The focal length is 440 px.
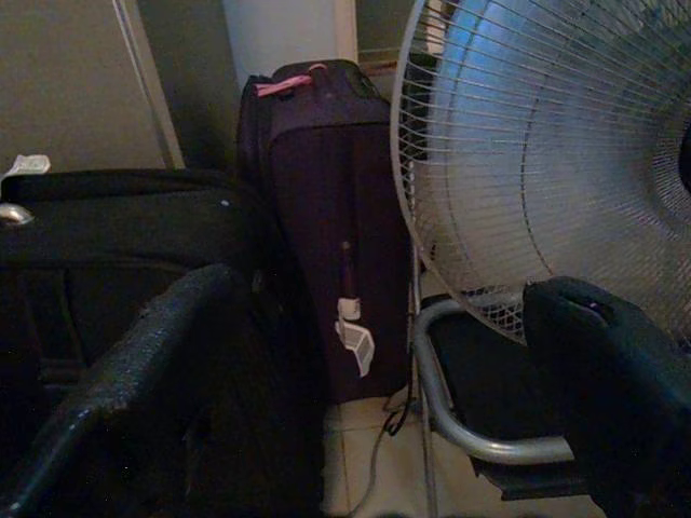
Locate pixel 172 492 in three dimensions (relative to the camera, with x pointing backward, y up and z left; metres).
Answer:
(-0.068, -0.037, 0.028)

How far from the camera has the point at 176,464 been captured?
69mm

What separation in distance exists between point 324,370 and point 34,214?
1.752 ft

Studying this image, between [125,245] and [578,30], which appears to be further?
[125,245]

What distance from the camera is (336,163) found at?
587 millimetres

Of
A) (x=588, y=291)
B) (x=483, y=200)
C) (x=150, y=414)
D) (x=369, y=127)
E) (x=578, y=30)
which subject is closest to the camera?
(x=150, y=414)

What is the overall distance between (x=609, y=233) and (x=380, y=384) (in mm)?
636

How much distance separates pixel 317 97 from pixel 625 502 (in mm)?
664

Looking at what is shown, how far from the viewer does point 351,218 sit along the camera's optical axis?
637 mm

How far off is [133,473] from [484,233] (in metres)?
0.331

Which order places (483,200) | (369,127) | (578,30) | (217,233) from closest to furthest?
(578,30), (483,200), (217,233), (369,127)

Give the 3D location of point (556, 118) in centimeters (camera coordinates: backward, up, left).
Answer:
(-30.5, 9.7, -14.4)

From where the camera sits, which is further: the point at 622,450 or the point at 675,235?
the point at 675,235

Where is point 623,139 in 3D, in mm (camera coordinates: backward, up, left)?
(-306, 83, -192)

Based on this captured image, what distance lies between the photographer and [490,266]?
1.204 ft

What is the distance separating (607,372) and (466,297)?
0.325m

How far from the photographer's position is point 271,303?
1.640ft

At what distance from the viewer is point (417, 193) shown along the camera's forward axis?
0.363 metres

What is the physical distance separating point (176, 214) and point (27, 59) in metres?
0.301

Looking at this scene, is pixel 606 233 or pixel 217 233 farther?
pixel 217 233

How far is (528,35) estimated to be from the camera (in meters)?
0.282

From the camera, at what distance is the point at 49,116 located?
57.6cm

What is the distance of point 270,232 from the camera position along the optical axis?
0.554m
